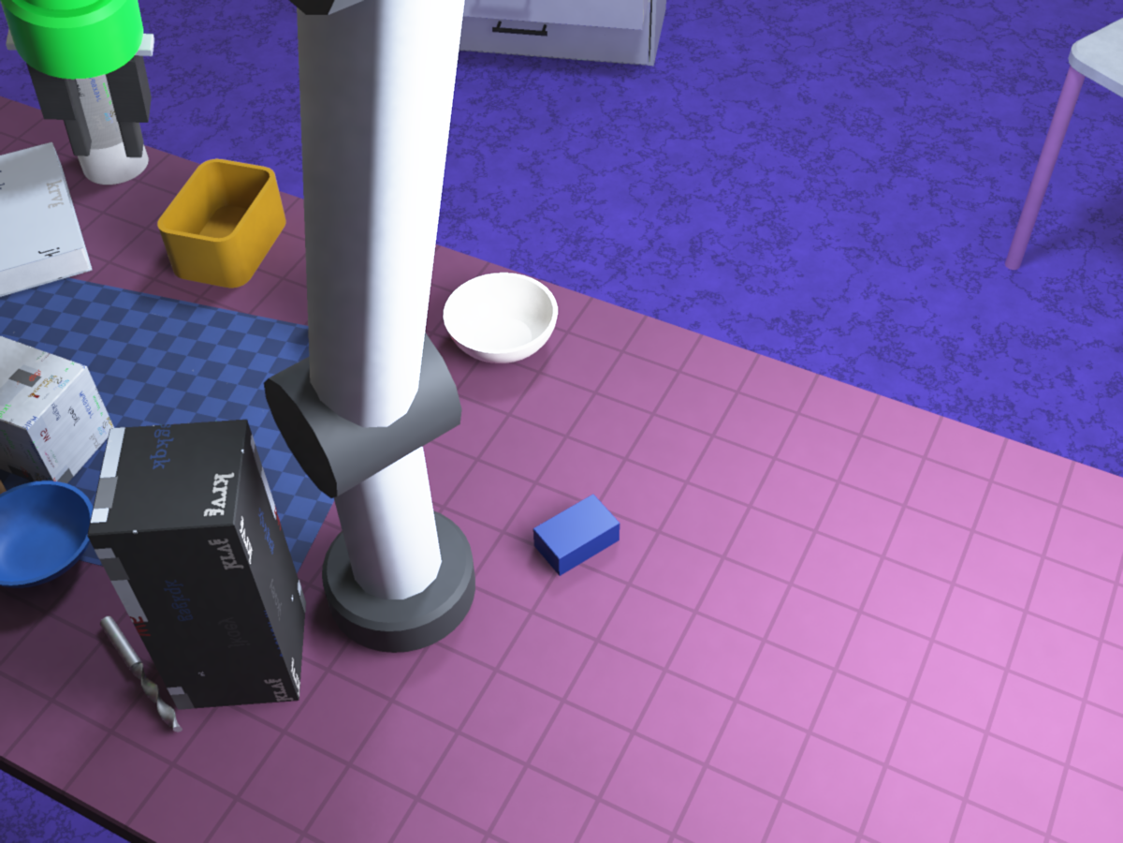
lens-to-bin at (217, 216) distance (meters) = 1.13
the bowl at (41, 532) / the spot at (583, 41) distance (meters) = 2.14
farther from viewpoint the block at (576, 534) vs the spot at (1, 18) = spot at (1, 18)
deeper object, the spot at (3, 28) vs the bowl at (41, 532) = spot at (3, 28)
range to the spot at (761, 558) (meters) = 0.88
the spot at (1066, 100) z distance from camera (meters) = 2.08
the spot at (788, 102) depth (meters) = 2.72
